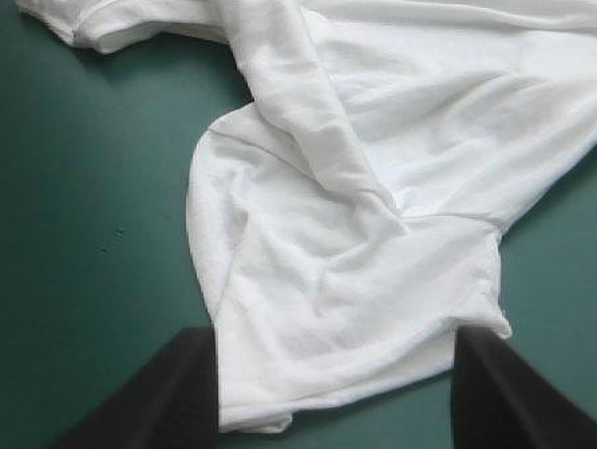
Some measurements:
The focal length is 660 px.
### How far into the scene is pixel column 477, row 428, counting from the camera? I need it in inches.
4.0 inches

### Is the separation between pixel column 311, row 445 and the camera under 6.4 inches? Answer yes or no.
no

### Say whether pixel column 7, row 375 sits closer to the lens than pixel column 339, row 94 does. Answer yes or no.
yes

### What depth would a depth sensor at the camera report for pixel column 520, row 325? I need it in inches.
12.0 inches

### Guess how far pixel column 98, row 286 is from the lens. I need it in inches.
13.2 inches

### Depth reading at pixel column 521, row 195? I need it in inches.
13.6 inches

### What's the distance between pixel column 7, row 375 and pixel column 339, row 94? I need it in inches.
8.8 inches

